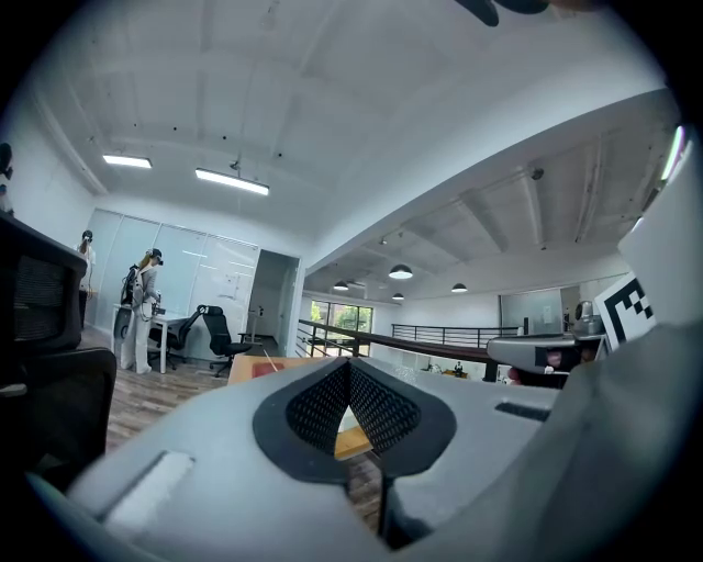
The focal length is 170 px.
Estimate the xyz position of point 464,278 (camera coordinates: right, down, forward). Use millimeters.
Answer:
(4556, 33, 5817)

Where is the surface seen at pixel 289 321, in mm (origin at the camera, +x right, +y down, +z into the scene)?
(-1249, 915, 3295)

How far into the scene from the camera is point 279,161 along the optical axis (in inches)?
97.04

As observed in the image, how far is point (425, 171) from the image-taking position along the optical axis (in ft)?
3.99

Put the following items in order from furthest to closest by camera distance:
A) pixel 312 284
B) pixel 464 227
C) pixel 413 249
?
pixel 312 284, pixel 413 249, pixel 464 227

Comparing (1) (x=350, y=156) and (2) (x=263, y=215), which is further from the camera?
(2) (x=263, y=215)

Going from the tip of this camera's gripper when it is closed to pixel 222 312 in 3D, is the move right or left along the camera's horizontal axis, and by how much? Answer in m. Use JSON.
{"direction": "left", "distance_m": 2.241}

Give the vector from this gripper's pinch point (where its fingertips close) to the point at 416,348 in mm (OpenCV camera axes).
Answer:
(459, 440, 939)

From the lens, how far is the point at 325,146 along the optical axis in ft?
7.35

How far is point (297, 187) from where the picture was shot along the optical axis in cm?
295.0

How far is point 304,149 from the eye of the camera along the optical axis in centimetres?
229.0

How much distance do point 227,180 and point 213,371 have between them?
9.298ft

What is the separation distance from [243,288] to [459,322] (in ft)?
23.59

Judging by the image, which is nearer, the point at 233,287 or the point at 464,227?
the point at 233,287

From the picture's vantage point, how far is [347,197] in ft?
8.50

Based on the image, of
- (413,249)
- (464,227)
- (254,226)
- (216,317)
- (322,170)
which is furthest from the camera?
(413,249)

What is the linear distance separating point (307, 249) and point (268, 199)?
4.628ft

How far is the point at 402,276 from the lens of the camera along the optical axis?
3.51m

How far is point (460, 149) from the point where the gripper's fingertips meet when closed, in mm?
1554

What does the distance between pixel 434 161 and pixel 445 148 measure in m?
0.15

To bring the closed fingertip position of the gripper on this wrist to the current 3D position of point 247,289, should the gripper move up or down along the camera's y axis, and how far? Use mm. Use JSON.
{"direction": "down", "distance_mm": 173}

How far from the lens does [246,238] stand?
9.692 feet

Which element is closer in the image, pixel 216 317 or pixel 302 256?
pixel 216 317

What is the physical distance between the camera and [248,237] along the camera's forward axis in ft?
9.78

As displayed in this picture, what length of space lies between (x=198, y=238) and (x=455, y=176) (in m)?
3.88

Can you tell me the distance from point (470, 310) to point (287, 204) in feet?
23.23

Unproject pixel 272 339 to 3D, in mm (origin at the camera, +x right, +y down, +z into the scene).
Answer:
(-2657, 2179, 5289)
